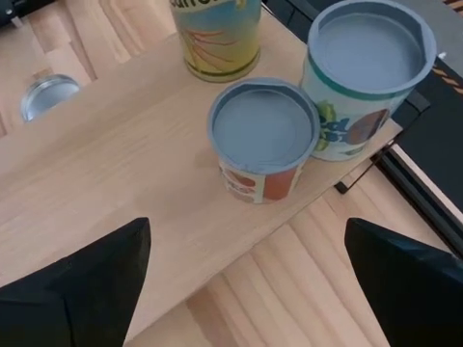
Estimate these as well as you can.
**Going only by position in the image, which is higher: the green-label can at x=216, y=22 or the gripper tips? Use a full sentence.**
In the image, the green-label can at x=216, y=22 appears higher than the gripper tips.

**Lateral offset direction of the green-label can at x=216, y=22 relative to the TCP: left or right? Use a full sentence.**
Measured against the claw, the green-label can at x=216, y=22 lies left.

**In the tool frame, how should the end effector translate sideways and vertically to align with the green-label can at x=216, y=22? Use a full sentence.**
The alignment correction needed for the green-label can at x=216, y=22 in the tool frame is 1.5 cm to the left and 7.9 cm up.

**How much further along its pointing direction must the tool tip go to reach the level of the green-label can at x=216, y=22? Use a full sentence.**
Measured along the approach axis, the fingertips are short of the green-label can at x=216, y=22 by 13.9 cm.

